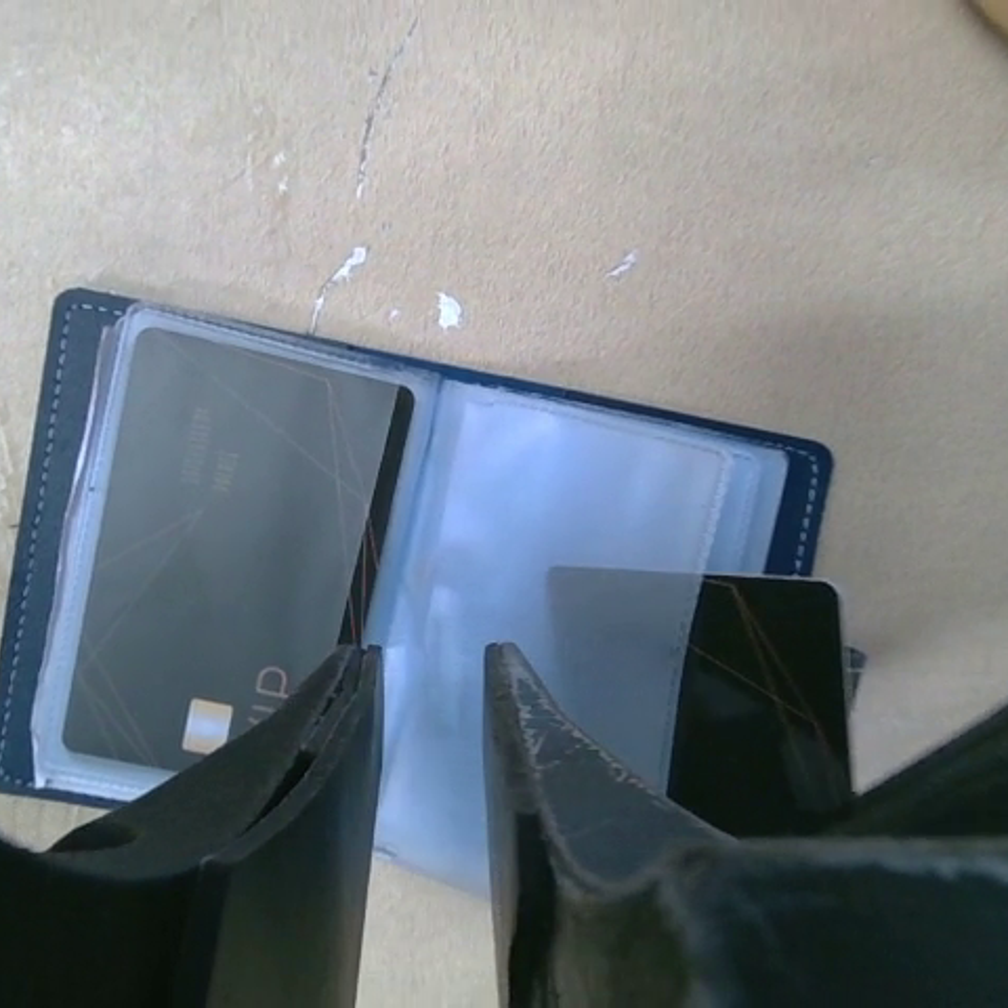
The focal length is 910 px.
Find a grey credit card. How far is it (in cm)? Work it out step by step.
Location: (257, 450)
Opposite edges: (99, 537), (370, 595)
Span in pixels = sqrt((370 - 99)^2 + (595 - 537)^2) = 277 px
True span ≈ 5.4 cm
Distance from the camera = focal length * true span / span in pixels = 910 * 5.4 / 277 = 17.7 cm
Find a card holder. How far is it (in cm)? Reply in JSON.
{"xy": [486, 481], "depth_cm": 17.7}
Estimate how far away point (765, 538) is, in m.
0.179
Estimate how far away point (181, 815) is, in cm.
7.6
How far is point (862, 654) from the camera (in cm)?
19.1
